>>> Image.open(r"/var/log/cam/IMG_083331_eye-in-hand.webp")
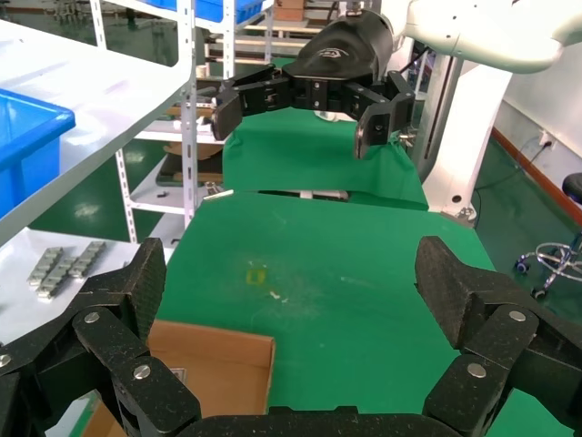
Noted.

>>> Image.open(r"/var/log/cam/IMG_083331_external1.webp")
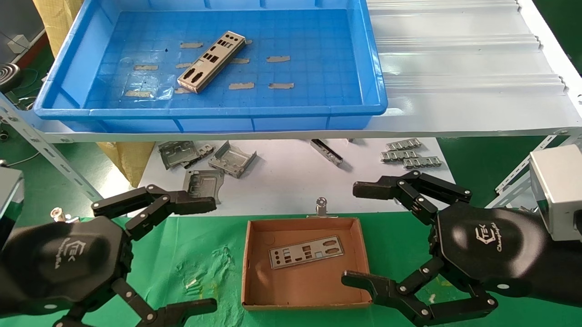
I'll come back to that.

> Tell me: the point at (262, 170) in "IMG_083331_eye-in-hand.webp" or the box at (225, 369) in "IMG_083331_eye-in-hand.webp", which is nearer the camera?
The box at (225, 369) in "IMG_083331_eye-in-hand.webp"
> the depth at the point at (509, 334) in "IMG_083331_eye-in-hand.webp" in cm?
Roughly 10.1 centimeters
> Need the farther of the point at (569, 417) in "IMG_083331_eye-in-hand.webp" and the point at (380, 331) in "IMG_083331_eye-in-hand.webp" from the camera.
The point at (380, 331) in "IMG_083331_eye-in-hand.webp"
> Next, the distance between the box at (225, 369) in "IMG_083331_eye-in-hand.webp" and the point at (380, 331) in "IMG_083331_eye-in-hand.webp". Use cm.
Roughly 24.2 centimeters
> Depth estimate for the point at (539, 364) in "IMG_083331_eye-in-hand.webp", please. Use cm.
Roughly 10.2 centimeters
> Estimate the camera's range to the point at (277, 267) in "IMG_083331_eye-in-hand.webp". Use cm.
Roughly 71.1 centimeters
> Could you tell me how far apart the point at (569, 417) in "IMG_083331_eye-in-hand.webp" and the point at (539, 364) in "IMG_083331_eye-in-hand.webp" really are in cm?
Roughly 1.6 centimeters
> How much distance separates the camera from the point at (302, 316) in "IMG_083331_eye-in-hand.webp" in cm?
Roughly 62.0 centimeters
